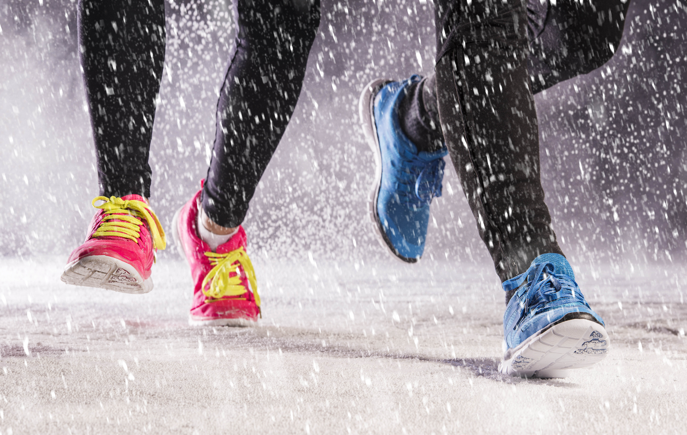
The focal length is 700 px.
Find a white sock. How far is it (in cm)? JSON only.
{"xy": [211, 235], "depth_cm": 93.0}
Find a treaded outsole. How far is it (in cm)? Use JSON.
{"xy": [377, 155], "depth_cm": 103.0}
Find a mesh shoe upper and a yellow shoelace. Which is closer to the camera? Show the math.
Mesh shoe upper: pixel (404, 176), depth ≈ 98.4 cm
Yellow shoelace: pixel (129, 220), depth ≈ 80.9 cm
Depths: 80.9 < 98.4
Answer: yellow shoelace
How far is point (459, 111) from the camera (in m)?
0.67
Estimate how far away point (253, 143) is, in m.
0.89
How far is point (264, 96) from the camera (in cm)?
89.1
